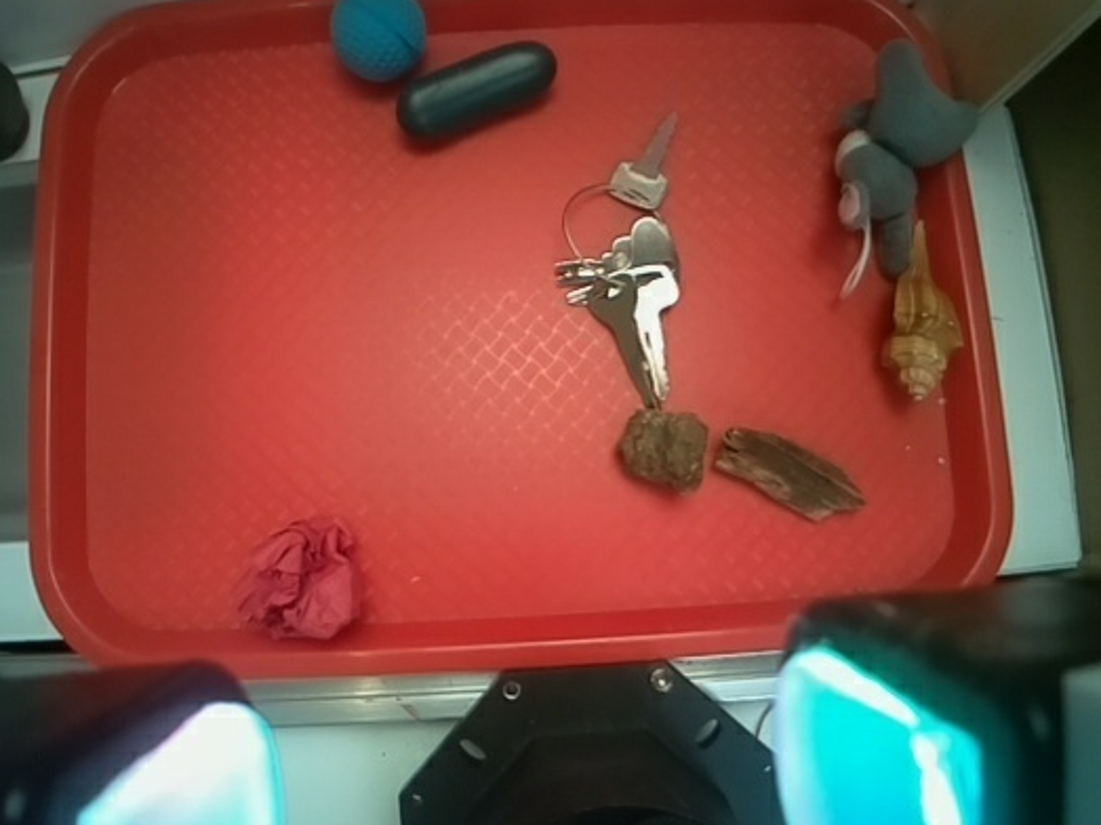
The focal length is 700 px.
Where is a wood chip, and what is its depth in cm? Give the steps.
Position in the image: (788, 474)
Edge pixels: (720, 440), (857, 509)
Size in the image = sqrt((857 - 720)^2 + (509 - 440)^2) = 153 px
Real size: about 6.5 cm
Distance = focal length * real size / size in the image = 700 * 6.5 / 153 = 29.7 cm
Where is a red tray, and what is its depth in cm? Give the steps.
Position in the image: (276, 325)
Edge pixels: (33, 348), (983, 295)
Size in the image = sqrt((983 - 33)^2 + (348 - 295)^2) = 951 px
Real size: about 42.5 cm
Distance = focal length * real size / size in the image = 700 * 42.5 / 951 = 31.3 cm
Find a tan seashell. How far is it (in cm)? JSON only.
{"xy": [925, 325], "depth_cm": 28.1}
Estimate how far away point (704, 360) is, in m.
0.31
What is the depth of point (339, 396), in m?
0.30
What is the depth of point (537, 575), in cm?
29.8
